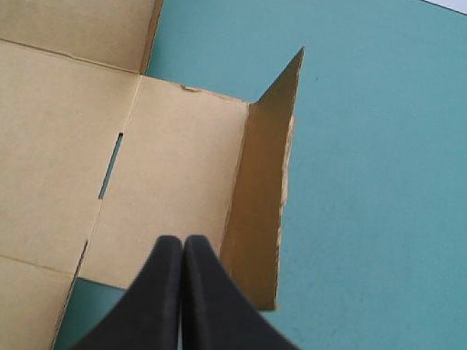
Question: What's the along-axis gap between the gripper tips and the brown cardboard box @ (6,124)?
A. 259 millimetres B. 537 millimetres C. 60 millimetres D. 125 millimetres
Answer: A

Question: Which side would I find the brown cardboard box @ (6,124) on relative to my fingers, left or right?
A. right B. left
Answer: B

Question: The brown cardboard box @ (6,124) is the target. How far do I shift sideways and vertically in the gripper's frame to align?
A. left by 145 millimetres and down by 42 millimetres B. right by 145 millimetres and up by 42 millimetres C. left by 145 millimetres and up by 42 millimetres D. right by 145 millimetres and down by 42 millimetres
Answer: A

